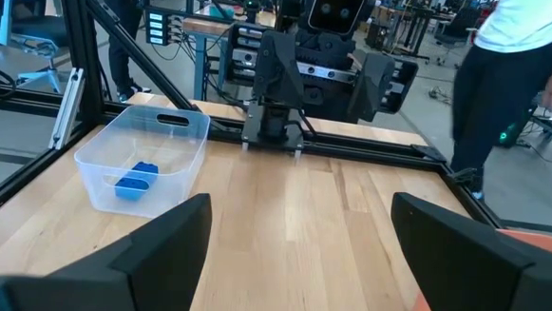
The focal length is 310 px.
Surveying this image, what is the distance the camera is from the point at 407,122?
10.611 ft

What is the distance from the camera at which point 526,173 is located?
266.0cm

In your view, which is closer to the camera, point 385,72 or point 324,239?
point 385,72

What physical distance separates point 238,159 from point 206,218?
48.5cm

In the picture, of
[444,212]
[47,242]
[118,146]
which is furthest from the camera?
[118,146]

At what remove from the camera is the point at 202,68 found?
6.215 feet

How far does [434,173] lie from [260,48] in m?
0.522

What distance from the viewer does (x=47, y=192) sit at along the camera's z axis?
0.426 metres

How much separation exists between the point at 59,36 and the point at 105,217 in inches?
91.57

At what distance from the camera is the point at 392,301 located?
36.1 centimetres

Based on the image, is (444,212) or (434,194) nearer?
(444,212)

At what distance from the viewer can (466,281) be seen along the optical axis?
0.071 meters

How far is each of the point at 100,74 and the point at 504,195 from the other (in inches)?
107.13

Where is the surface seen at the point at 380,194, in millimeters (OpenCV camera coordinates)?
(189, 70, 548)

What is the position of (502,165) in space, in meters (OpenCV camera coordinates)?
(2.063, 0.087, 2.733)

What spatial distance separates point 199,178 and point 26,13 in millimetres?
2595

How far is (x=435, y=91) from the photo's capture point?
4.210 metres

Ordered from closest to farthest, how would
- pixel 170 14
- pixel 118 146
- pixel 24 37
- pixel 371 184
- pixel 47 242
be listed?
pixel 47 242 → pixel 118 146 → pixel 371 184 → pixel 170 14 → pixel 24 37

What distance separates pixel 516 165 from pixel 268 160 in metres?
3.119

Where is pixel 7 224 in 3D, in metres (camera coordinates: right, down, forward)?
(-0.325, 0.084, 0.368)

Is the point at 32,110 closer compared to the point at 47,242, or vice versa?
the point at 47,242

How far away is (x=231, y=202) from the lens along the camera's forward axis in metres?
0.469

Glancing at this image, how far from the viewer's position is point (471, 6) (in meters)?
4.902
